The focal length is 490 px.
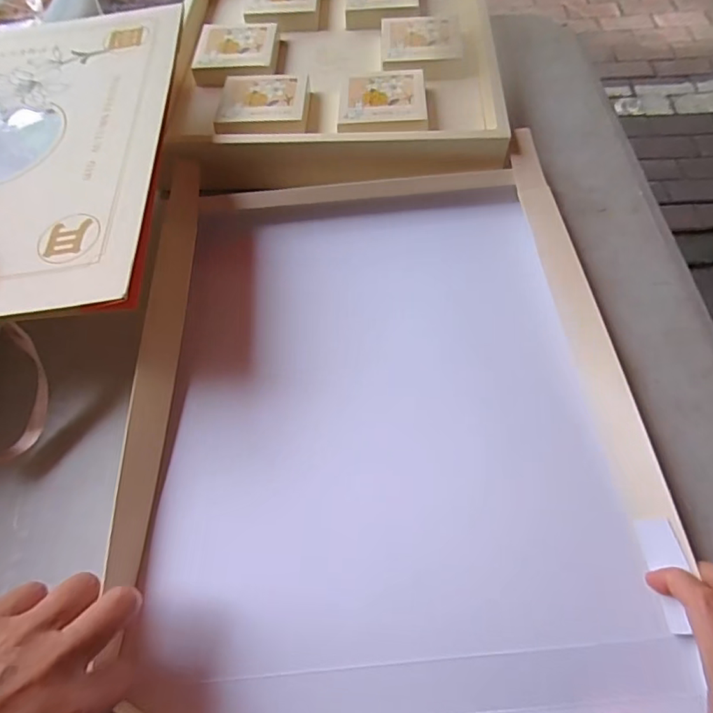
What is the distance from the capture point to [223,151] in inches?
17.94

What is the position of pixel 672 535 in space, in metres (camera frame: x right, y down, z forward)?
(0.193, 0.109, 0.301)

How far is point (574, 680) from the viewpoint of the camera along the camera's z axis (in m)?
0.312

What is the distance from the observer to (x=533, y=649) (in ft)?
1.074

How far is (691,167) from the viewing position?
1.621 meters

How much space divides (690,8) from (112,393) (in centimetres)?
277.5

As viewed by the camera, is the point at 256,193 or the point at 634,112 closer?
the point at 256,193

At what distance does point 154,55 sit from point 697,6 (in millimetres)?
2648

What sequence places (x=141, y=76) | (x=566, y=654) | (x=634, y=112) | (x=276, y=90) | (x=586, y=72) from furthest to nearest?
(x=634, y=112) > (x=586, y=72) > (x=276, y=90) > (x=141, y=76) > (x=566, y=654)

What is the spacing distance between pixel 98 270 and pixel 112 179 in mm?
89

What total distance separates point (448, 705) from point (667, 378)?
283 millimetres

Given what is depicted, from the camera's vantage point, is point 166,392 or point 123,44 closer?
point 166,392

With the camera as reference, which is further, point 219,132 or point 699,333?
point 219,132

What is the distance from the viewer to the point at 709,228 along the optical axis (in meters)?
1.456

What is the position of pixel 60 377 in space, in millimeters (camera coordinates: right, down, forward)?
(-229, 16, 381)

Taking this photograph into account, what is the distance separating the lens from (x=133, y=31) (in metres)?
0.463

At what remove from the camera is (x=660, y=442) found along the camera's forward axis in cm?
35.6

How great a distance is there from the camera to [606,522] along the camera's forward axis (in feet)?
1.105

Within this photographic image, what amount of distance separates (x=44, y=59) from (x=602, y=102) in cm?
56.9

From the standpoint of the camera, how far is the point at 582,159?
1.620ft

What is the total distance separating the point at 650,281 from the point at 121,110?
46.6cm

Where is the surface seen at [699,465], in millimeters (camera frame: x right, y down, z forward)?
(238, 75, 342)

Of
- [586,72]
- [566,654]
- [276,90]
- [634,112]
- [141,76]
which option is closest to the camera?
[566,654]
